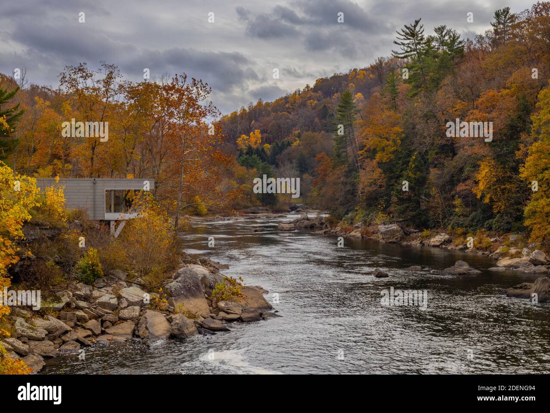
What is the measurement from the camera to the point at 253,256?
42007mm

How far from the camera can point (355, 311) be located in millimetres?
24158

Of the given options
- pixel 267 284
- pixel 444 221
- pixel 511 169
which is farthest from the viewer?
pixel 444 221

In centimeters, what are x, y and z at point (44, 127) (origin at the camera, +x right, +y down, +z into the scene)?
(-2786, -951, 5594)

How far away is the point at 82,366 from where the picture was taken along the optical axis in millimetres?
16116

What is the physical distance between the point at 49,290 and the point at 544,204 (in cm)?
3524

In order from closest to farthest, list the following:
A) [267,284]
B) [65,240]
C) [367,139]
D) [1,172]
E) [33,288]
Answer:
[1,172] < [33,288] < [65,240] < [267,284] < [367,139]

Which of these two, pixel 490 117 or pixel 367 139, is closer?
pixel 490 117

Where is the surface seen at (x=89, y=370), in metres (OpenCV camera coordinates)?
(-6.35, 5.61, 15.90)

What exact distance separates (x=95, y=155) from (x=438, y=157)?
137 ft

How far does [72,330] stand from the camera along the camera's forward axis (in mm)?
18824

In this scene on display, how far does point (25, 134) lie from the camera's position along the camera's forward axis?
185ft

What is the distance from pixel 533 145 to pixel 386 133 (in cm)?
3036

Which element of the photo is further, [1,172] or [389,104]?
[389,104]

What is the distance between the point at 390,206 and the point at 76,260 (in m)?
47.8

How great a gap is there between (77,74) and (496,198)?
141ft

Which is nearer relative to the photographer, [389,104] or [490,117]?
[490,117]

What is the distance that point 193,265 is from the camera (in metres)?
30.1

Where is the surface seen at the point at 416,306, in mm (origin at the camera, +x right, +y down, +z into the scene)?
(7623, 5395, 24959)

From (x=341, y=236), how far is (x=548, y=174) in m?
30.5

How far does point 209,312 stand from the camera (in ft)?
75.1

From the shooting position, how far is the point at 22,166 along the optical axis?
5833cm
